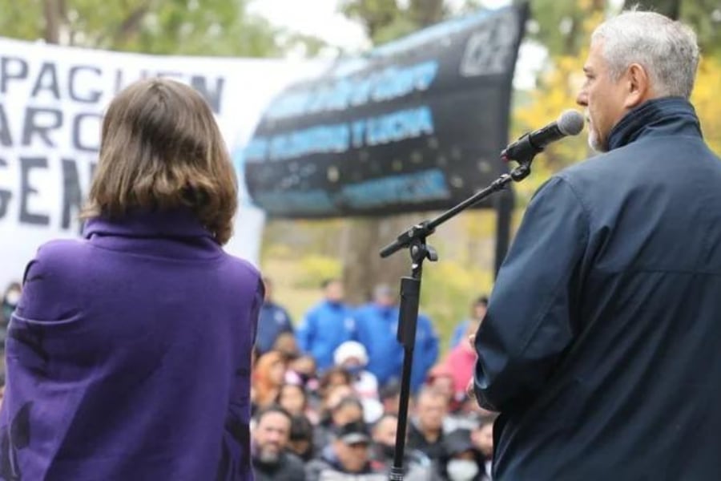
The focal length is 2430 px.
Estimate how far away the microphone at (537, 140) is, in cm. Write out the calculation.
Edge pixels: (505, 160), (583, 115)
Physical size parallel to the image plane ~ 21.4 cm
Size in the image = sqrt((583 - 505)**2 + (160 - 115)**2) = 90 px
Depth = focal length * physical size / size in the image = 2430 * 21.4 / 90 = 577.8 cm
